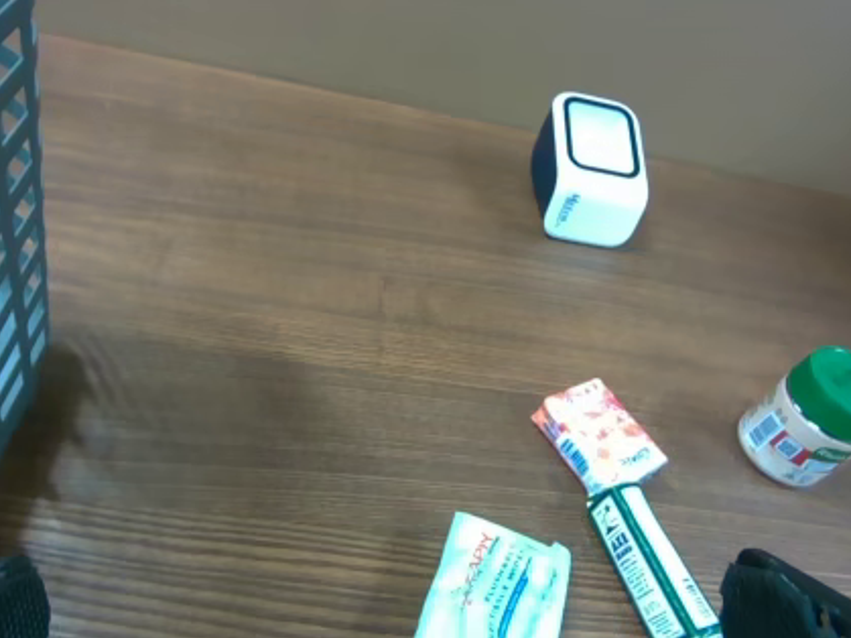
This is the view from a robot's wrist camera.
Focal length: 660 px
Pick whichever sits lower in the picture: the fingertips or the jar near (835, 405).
The fingertips.
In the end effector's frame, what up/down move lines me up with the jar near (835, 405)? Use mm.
Down by 138 millimeters.
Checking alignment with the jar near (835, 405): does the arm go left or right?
Right.
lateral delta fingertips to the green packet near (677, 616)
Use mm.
Right by 157 millimeters.
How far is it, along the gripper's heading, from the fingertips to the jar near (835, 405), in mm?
288 millimeters.
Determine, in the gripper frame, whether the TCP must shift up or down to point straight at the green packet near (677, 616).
Down.
